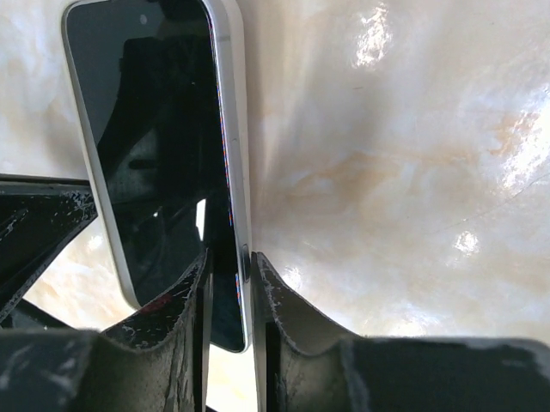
Operator: Is the phone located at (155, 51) to the gripper's left or to its right?
Robot: left
Operator: After a 3 centimetres push forward along its pointing axis, is the end effector still shy of the phone? Reply YES or NO.
Robot: YES
